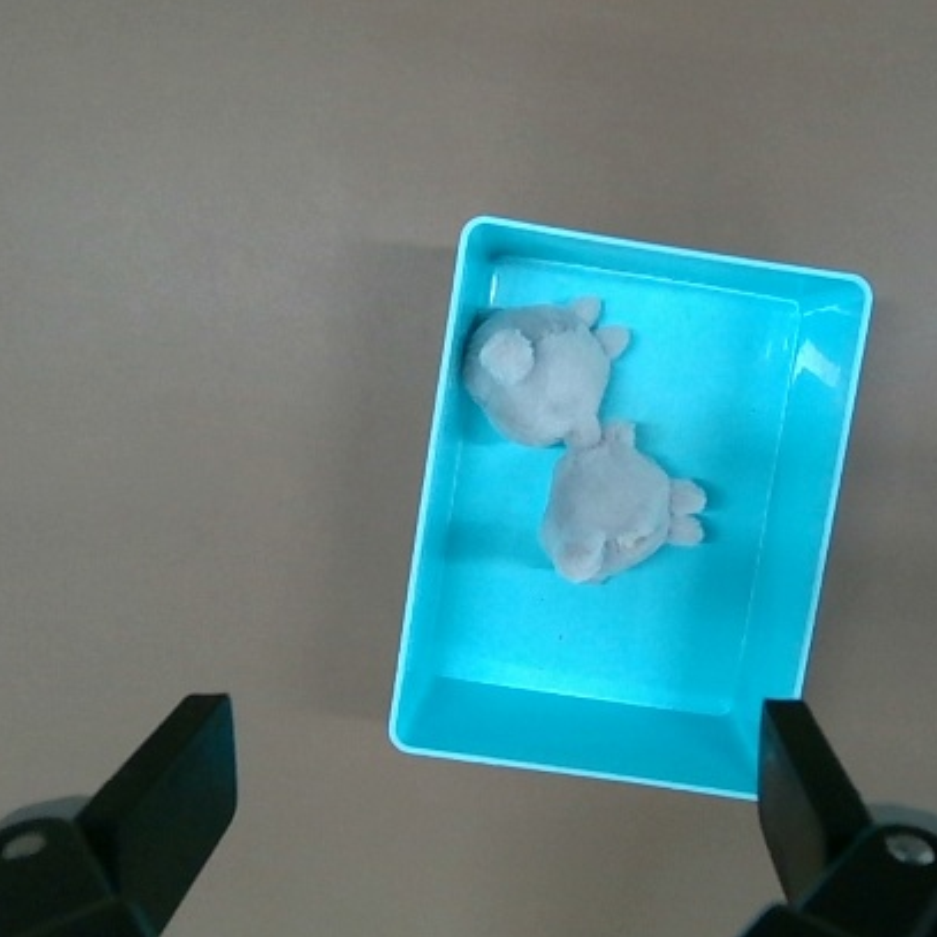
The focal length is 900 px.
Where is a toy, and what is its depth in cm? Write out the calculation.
Pixel: (615, 507)
Opposite edges: (541, 527), (668, 478)
Size in pixels = √((668 − 541)² + (527 − 478)²) = 136 px
Real size ≈ 8.6 cm
Depth = focal length × real size / size in pixels = 900 × 8.6 / 136 = 56.9 cm
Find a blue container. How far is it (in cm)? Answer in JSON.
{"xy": [634, 678], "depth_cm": 63.7}
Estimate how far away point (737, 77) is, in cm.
60.7
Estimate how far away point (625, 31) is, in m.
0.603
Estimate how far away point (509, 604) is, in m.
0.631
